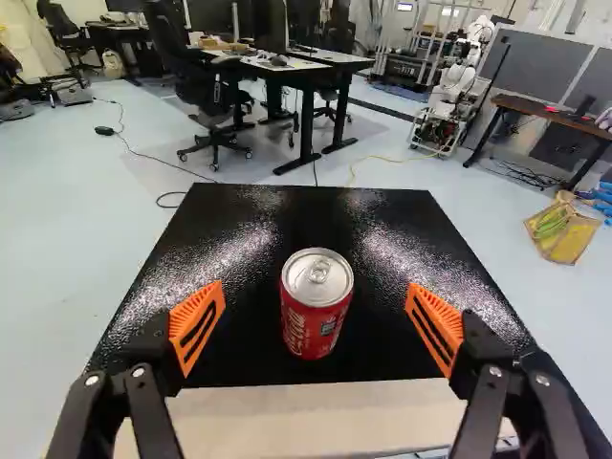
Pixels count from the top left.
Hey, which is nearer the camera, the spot at x=441, y=404 or the red drink can at x=316, y=320?

Of the spot at x=441, y=404 and the red drink can at x=316, y=320, the camera is closer to the red drink can at x=316, y=320.

What is the true 3D distance from the yellow bag at x=561, y=233 to the spot at x=497, y=162? (Unit: m)

Between the yellow bag at x=561, y=233 and the spot at x=497, y=162, the distance is 1.55 metres.

What margin of depth does the spot at x=114, y=157 have over the yellow bag at x=561, y=233? (Unit: m)

The extra depth of the spot at x=114, y=157 over the yellow bag at x=561, y=233 is 0.56 metres.

What's the distance from my viewpoint to the spot at x=58, y=281? (Unit: m)

The estimated depth of the spot at x=58, y=281 from the camera is 1.11 metres.

